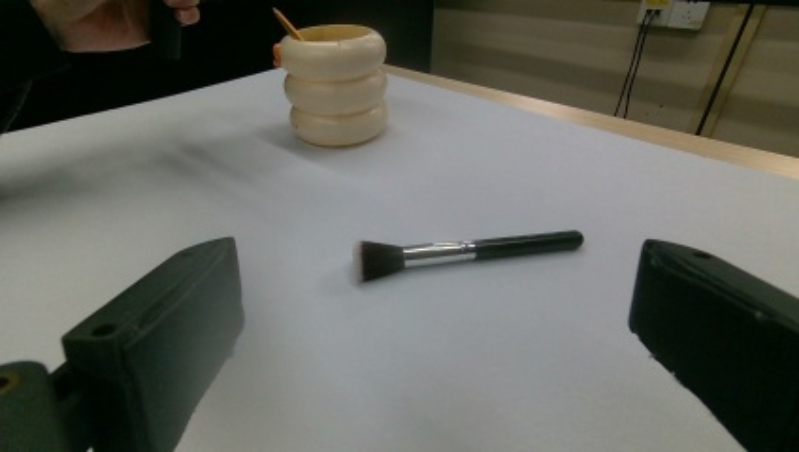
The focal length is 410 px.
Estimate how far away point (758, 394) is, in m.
0.06
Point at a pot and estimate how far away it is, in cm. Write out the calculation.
Pixel: (336, 85)
Edges: (283, 88), (385, 83)
Size in the image = √((385 - 283)² + (88 - 83)²) = 102 px
Physical size ≈ 9.7 cm
Distance = focal length × physical size / size in the image = 410 × 9.7 / 102 = 39.0 cm
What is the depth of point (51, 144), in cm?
44.4
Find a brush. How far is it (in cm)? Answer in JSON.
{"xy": [462, 251], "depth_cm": 25.8}
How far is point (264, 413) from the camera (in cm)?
18.5
